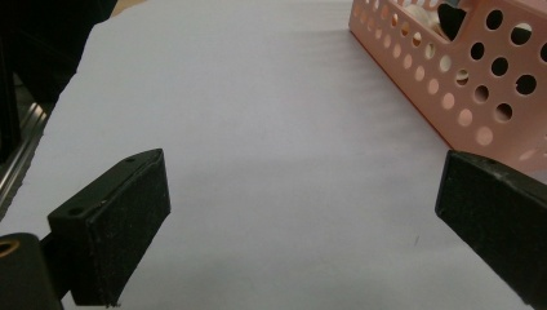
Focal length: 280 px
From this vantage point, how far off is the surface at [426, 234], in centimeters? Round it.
The camera sees the surface at [426, 234] at a depth of 14 cm.
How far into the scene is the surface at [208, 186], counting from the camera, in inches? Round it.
The camera is separated from the surface at [208, 186] by 6 in.
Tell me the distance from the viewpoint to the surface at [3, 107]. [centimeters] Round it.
The surface at [3, 107] is at a depth of 107 cm.
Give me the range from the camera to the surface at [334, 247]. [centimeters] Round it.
In this image, the depth of the surface at [334, 247] is roughly 13 cm.
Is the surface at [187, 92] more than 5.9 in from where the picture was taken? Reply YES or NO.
YES.
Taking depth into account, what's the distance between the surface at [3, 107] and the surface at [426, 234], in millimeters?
The distance separating the surface at [3, 107] and the surface at [426, 234] is roughly 1465 mm.
